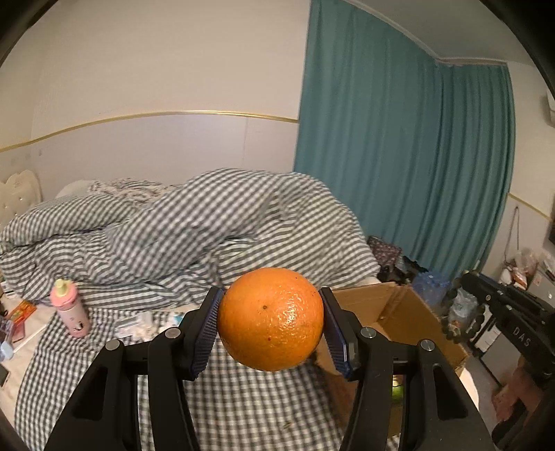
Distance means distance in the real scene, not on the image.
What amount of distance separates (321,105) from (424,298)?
5.670 ft

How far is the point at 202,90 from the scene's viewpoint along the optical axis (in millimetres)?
1008

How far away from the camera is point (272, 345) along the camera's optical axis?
8.1cm

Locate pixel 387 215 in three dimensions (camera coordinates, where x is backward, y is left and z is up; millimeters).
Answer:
(-1893, -1180, 219)

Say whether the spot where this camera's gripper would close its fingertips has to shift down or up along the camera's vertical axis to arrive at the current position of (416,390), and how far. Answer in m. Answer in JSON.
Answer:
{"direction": "down", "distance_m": 0.017}

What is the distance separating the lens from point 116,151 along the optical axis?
3.318 ft

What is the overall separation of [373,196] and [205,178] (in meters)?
1.66

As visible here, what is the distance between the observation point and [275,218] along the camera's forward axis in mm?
594

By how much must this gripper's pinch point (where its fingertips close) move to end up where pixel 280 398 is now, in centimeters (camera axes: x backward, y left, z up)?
(-20.6, -2.3, -28.5)

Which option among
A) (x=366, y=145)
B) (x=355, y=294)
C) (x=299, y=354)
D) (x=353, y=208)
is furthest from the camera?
(x=353, y=208)

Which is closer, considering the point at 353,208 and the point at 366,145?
the point at 366,145

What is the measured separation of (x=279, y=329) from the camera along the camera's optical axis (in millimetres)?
82

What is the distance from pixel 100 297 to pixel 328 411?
619 millimetres

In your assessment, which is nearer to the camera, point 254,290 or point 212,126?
point 254,290

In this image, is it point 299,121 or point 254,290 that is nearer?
point 254,290

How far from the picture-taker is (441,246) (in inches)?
68.30

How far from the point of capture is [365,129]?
141.7 centimetres

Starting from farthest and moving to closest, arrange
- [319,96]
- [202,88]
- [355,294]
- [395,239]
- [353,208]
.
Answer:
[395,239]
[353,208]
[319,96]
[202,88]
[355,294]

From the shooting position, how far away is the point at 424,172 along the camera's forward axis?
5.618 feet

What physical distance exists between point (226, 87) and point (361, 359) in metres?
1.39

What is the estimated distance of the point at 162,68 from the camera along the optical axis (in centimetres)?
86.5

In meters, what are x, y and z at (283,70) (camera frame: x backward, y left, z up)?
(-1.054, -0.089, 1.058)

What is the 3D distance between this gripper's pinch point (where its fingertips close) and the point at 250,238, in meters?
0.42

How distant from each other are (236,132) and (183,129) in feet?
1.07

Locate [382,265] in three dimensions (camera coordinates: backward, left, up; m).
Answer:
(-1.879, -1.110, -0.274)

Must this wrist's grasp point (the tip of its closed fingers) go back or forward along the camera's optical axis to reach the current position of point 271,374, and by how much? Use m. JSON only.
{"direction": "forward", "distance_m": 0.257}

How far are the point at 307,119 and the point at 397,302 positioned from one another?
1.27m
